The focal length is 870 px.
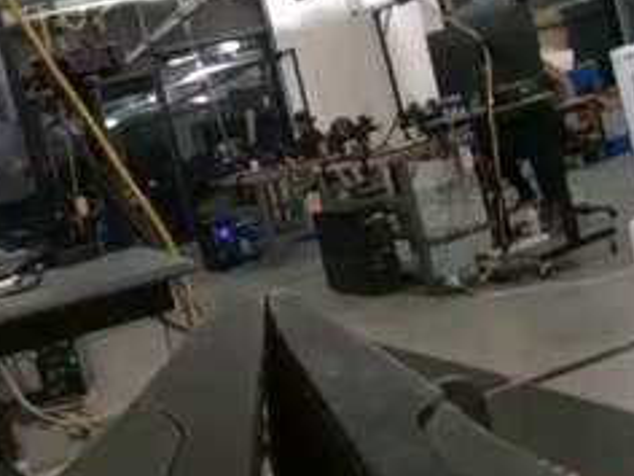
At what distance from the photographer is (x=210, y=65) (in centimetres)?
529.0

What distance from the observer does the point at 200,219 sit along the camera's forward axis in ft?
17.447

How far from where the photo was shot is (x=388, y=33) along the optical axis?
5379 mm

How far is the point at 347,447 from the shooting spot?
0.069 metres

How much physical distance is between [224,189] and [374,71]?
3.873ft

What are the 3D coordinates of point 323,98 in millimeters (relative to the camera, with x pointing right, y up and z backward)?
(25, 864, -5365)

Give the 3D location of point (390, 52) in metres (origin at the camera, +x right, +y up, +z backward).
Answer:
(0.436, 1.144, -5.383)

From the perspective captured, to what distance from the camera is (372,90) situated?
17.685 feet

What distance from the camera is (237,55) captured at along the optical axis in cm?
531.5

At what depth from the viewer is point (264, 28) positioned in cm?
532.8

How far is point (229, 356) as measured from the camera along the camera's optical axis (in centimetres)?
8.4

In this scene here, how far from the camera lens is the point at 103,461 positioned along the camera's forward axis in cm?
6.3

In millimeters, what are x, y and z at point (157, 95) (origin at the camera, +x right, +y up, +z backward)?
(-988, 874, -5203)
